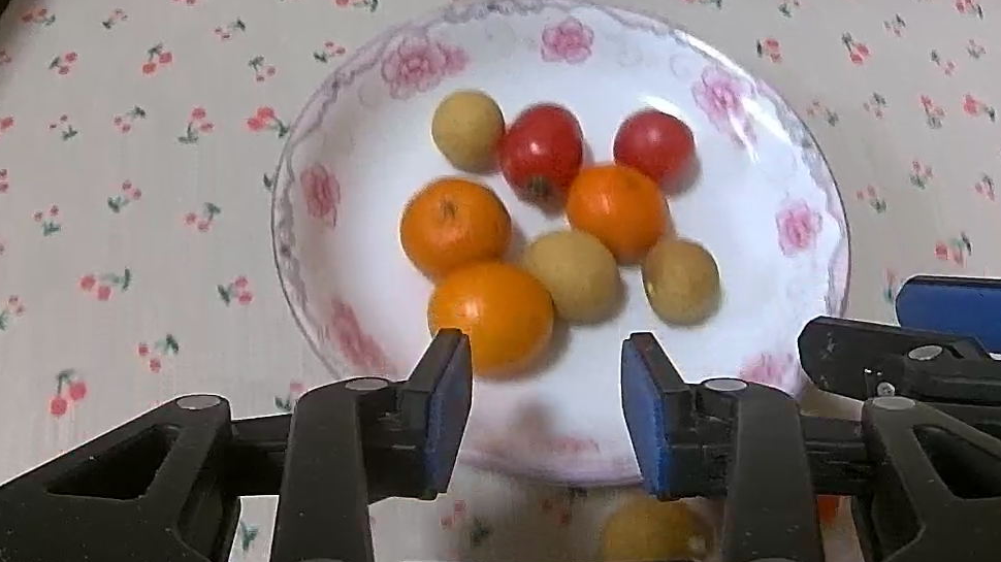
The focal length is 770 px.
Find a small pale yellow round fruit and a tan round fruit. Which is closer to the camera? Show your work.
Small pale yellow round fruit: at (464, 125), depth ≈ 26.3 cm
Tan round fruit: at (574, 265), depth ≈ 23.0 cm
Depths: 23.0 < 26.3
Answer: tan round fruit
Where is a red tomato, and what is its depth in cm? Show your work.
Pixel: (540, 153)
Edges: (517, 191), (568, 110)
Apparent size = sqrt((568 - 517)^2 + (191 - 110)^2) = 96 px
Real size ≈ 3.3 cm
Depth = focal length * real size / apparent size = 770 * 3.3 / 96 = 26.5 cm
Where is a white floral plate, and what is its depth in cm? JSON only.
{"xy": [763, 204], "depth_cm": 27.2}
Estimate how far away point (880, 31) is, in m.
0.362
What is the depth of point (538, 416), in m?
0.219
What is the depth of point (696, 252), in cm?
24.1
